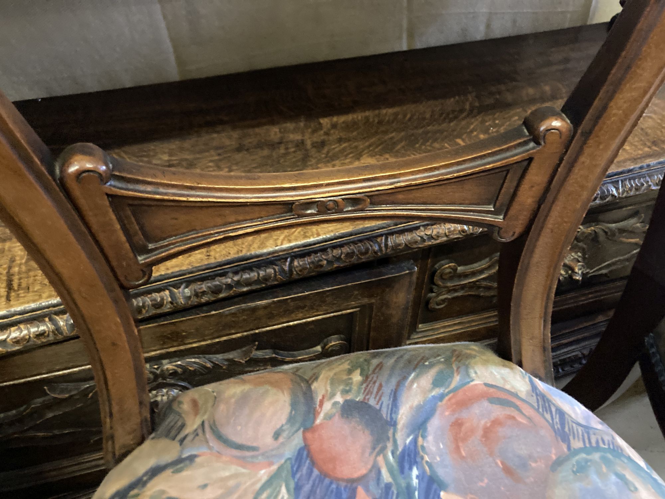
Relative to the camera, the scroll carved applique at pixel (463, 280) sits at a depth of 80.4cm.
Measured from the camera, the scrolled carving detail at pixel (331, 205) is 49.0cm away.
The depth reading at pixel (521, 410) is 58.0cm.
